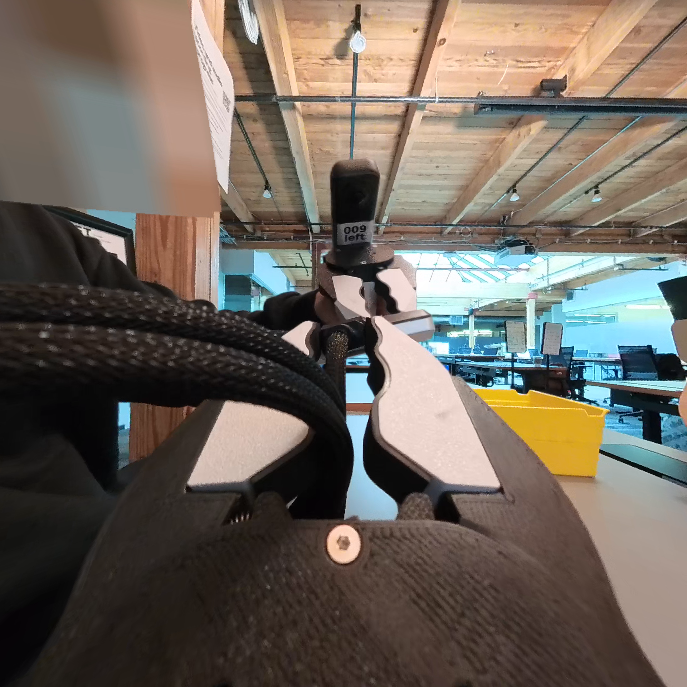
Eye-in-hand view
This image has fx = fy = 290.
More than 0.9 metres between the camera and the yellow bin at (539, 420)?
no
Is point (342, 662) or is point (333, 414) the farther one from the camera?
point (333, 414)
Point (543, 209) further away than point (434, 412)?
yes
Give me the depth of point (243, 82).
2.719 metres
